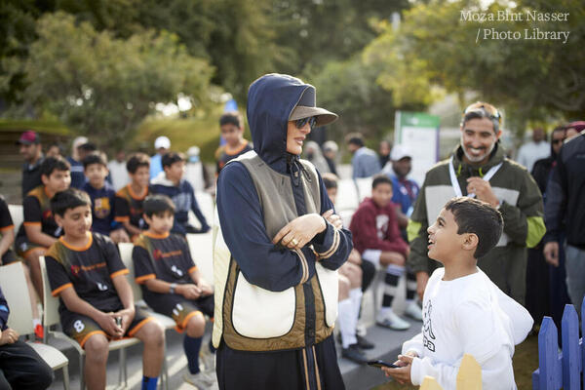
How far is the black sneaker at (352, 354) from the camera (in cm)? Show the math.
Edge pixels: (341, 347), (367, 359)
True span parallel to the image plane ≈ 23.5 cm
Apparent span = sqrt((367 - 341)^2 + (359 - 347)^2) = 29 px
Focal length ≈ 520 px
Distance from the camera = focal length * true span / apparent span = 520 * 23.5 / 29 = 421.4 cm
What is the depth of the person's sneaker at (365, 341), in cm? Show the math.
Edge pixels: (356, 335), (374, 348)
True span parallel to the image plane ≈ 18.9 cm
Apparent span = sqrt((374 - 356)^2 + (348 - 335)^2) = 22 px
Distance from the camera = focal length * true span / apparent span = 520 * 18.9 / 22 = 446.7 cm
